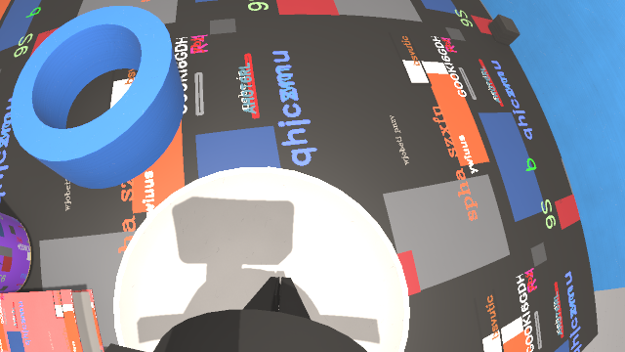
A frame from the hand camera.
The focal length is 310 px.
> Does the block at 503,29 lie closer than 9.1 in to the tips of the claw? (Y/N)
N
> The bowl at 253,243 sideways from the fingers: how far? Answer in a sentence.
The arm's lateral step to align the jaws with the bowl at 253,243 is 0.7 in to the left.
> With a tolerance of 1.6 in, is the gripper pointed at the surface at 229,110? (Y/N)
N
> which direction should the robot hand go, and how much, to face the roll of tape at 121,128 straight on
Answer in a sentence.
The end effector points straight at the roll of tape at 121,128 after shifting 3.1 in to the left and 3.0 in up.
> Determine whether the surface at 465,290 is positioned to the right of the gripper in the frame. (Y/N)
Y
